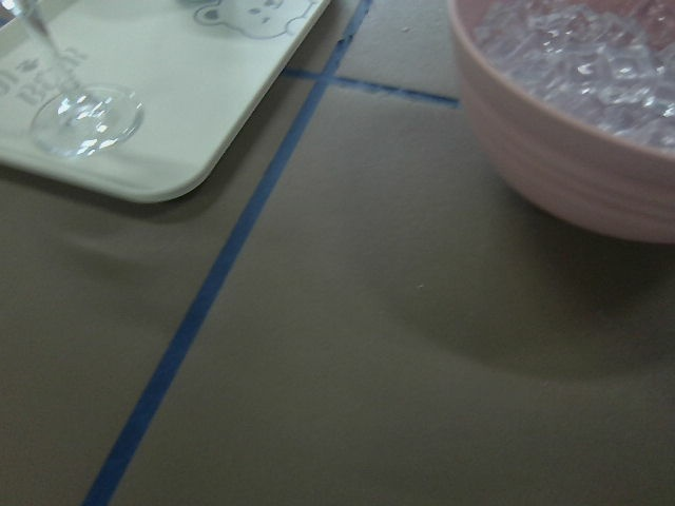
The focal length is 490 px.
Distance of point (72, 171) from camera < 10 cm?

no

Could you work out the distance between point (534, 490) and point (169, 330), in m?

0.18 m

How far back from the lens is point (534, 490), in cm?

20 cm

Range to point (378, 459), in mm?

203 mm

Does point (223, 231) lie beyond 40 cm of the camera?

no

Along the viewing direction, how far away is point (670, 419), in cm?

21 cm

